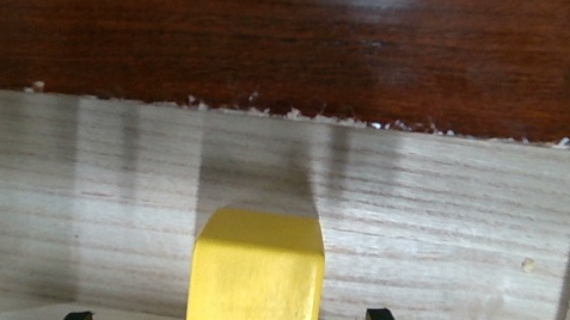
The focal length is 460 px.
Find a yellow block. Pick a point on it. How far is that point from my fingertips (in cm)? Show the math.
Where the fingertips would meet: pixel (230, 318), depth ~ 16.4 cm
Yellow block: pixel (256, 260), depth ~ 16.8 cm
Forward = object depth - fingertip depth = 16.8 - 16.4 = 0.4 cm
Right of the fingertips ~ 0.9 cm
Down from the fingertips ~ -2.0 cm
Straight-line distance = sqrt(forward**2 + right**2 + down**2) = sqrt(0.4**2 + 0.9**2 + (-2.0)**2) = 2.2 cm
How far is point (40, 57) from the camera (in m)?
0.13
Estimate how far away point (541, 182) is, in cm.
20.5
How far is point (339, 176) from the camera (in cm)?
21.2
